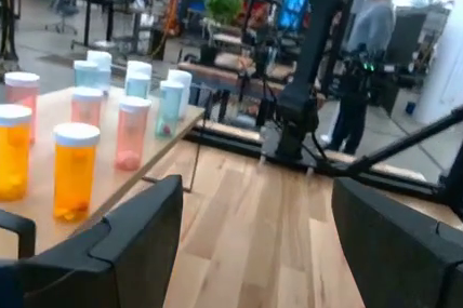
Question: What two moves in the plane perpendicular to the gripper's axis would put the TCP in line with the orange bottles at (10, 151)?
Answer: The sideways and vertical offset from the gripper's axis to the orange bottles at (10, 151) is 15.4cm to the left and 3.3cm down.

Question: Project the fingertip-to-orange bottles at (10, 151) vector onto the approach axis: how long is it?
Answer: The along-axis distance from the fingertips to the orange bottles at (10, 151) works out to 11.0cm.

